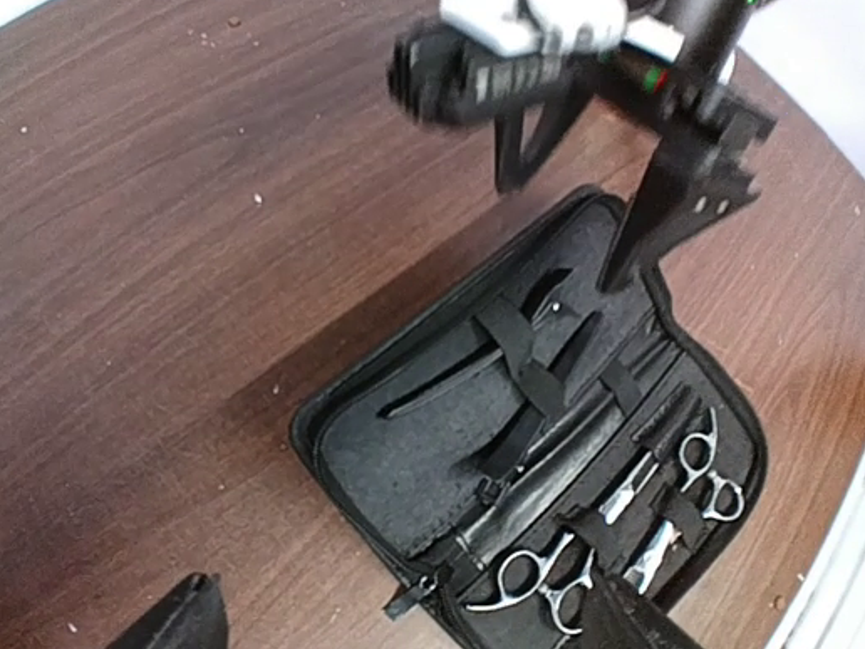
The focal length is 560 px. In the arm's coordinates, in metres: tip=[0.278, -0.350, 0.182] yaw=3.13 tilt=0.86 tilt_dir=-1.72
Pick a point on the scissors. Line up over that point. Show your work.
Scissors: at (699, 438)
Going straight down, the gripper lands at: (344, 576)
Gap right in the image: about 0.199 m
Gap up in the image: about 0.067 m
Image right, in the arm's axes = (cos(yaw), sin(yaw)) = (cos(3.13), sin(3.13)) = (-1.000, 0.012)
Image up, in the arm's axes = (-sin(yaw), cos(yaw)) = (-0.012, -1.000)
Move = gap right * image right + gap up * image up = 0.199 * (-1.000, 0.012) + 0.067 * (-0.012, -1.000) = (-0.200, -0.065) m
Goal = tip + move = (0.278, -0.350) + (-0.200, -0.065) = (0.078, -0.415) m
Length of the move = sqrt((-0.200)^2 + (-0.065)^2) = 0.210 m
Lined up already (within 0.02 m)? 0.210 >= 0.02, so no
